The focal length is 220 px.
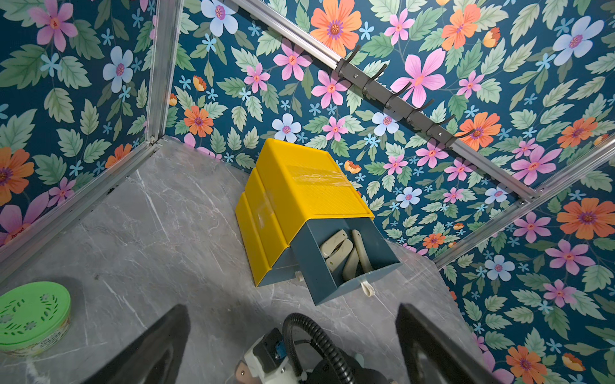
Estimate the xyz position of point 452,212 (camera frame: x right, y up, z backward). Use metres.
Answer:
(0.601, -0.068, -0.829)

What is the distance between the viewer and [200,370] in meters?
0.327

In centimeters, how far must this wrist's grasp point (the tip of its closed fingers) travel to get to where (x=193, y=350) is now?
34.5

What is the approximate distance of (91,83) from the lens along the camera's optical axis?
39.9 centimetres

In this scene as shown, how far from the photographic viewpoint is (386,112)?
62.2 centimetres

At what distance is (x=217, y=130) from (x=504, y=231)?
3.553 feet

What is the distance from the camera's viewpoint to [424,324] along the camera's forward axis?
78 millimetres

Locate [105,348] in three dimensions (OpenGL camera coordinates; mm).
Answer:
(-262, -200, -293)

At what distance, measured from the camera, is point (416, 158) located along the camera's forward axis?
706mm

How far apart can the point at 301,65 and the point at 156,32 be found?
34.8cm

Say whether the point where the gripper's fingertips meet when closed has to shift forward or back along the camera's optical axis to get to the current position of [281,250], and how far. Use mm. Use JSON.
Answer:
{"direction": "forward", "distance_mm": 288}

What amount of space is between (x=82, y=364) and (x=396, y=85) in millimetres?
781

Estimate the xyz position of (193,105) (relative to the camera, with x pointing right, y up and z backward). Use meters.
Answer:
(-0.298, 0.237, -0.619)

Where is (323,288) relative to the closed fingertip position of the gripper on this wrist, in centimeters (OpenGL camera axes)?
(3.7, -7.7, -21.1)

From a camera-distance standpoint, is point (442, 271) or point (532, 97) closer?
point (532, 97)

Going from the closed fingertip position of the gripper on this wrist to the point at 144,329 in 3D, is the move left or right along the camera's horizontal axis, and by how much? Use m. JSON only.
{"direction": "left", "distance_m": 0.233}

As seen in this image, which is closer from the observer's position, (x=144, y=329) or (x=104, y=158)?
(x=144, y=329)

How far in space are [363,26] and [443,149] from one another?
429 millimetres

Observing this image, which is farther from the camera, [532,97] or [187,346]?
[532,97]

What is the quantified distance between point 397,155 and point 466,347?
1.970 ft

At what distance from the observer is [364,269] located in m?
0.412

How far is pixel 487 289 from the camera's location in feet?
2.600

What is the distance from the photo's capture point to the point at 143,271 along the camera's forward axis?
1.240ft

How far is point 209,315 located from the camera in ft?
1.253

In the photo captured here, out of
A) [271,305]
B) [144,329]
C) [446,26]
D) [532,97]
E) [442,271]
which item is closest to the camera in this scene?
[144,329]

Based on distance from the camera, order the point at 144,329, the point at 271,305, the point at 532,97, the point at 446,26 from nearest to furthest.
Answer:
the point at 144,329
the point at 271,305
the point at 446,26
the point at 532,97

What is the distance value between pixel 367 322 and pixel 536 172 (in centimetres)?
74.5
